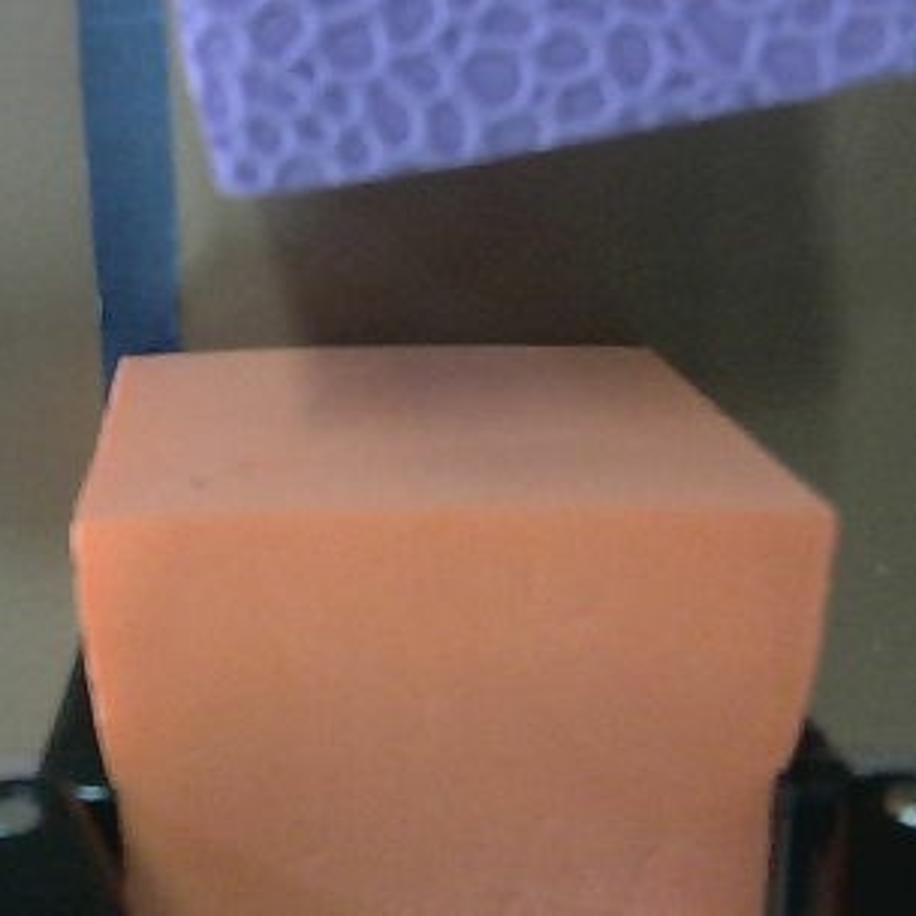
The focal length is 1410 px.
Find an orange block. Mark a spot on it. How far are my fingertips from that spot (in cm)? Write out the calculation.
Where the fingertips would meet: at (412, 675), depth ≈ 15.9 cm
Orange block: at (450, 622), depth ≈ 11.5 cm
Ahead = object depth - fingertip depth = 11.5 - 15.9 = -4.4 cm
Right of the fingertips ≈ 0.0 cm
Down from the fingertips ≈ -1.5 cm
Distance = sqrt(ahead^2 + right^2 + down^2) = sqrt((-4.4)^2 + 0.0^2 + (-1.5)^2) = 4.6 cm
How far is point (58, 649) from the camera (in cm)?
17.9
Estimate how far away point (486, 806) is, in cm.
12.0
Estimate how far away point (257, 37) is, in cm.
9.7
